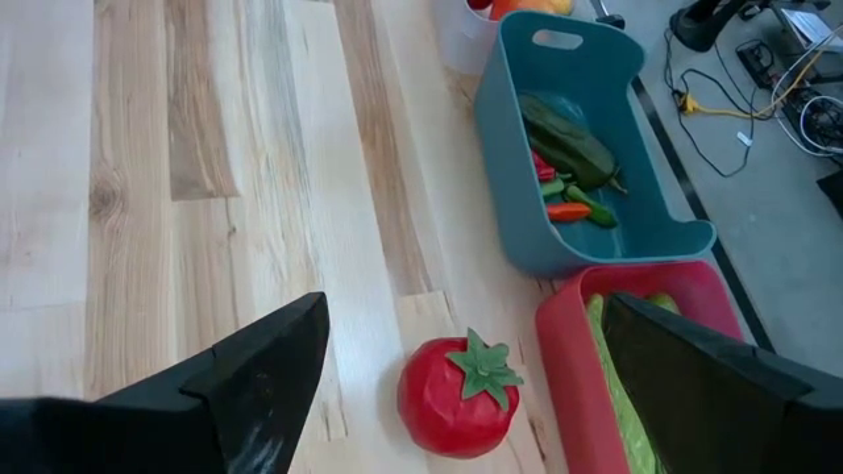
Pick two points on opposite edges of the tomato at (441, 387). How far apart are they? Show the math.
Actual size ~ 6.2 cm
Endpoints: (404, 371), (511, 417)
Size in pixels = sqrt((511 - 404)**2 + (417 - 371)**2) = 116 px
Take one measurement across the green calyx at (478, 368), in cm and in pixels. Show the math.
Actual size ~ 4.0 cm
Endpoints: (447, 354), (512, 385)
Size in pixels = sqrt((512 - 447)**2 + (385 - 354)**2) = 72 px
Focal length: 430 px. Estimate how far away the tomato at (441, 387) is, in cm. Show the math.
Depth = focal length * actual size / size in pixels = 430 * 6.2 / 116 = 23.0 cm
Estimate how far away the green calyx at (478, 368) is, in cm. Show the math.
Depth = focal length * actual size / size in pixels = 430 * 4.0 / 72 = 23.9 cm
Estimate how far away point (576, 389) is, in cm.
27.1
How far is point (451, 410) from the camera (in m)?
0.217
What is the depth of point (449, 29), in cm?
37.1
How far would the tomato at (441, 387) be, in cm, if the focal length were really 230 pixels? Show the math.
Depth = focal length * actual size / size in pixels = 230 * 6.2 / 116 = 12.3 cm
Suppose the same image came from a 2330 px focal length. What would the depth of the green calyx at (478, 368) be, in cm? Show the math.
Depth = focal length * actual size / size in pixels = 2330 * 4.0 / 72 = 129.4 cm
